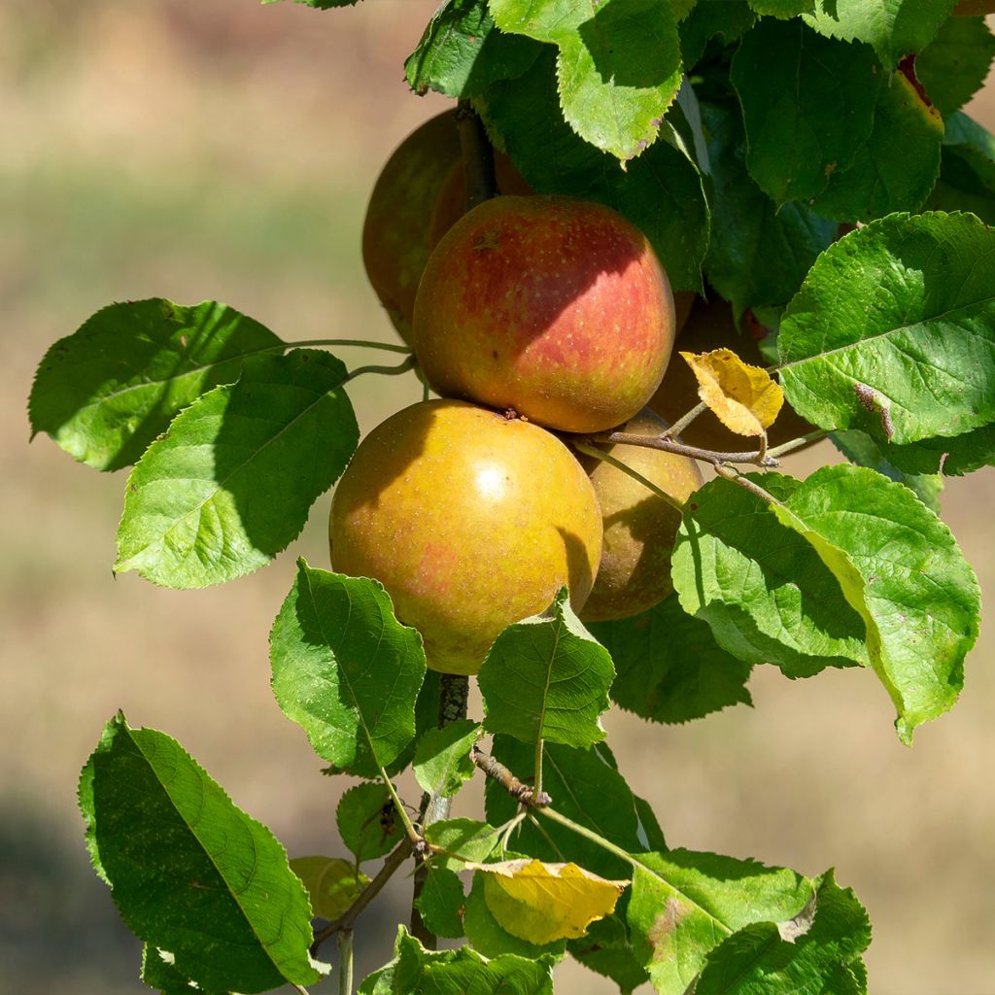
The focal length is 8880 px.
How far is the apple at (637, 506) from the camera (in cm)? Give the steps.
Edge pixels: (640, 415), (644, 612)
True size ≈ 5.0 cm
Apparent size = √((644 − 640)² + (612 − 415)²) = 197 px
Distance from the camera = focal length × true size ÷ apparent size = 8880 × 5.0 ÷ 197 = 225.4 cm
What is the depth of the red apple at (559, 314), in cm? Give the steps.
Edge pixels: (413, 314), (675, 314)
True size ≈ 6.6 cm
Apparent size = 675 − 413 = 262 px
Distance from the camera = focal length × true size ÷ apparent size = 8880 × 6.6 ÷ 262 = 223.7 cm
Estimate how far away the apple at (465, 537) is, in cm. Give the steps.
Edge pixels: (463, 401), (463, 676)
True size ≈ 6.9 cm
Apparent size = 676 − 401 = 275 px
Distance from the camera = focal length × true size ÷ apparent size = 8880 × 6.9 ÷ 275 = 222.8 cm
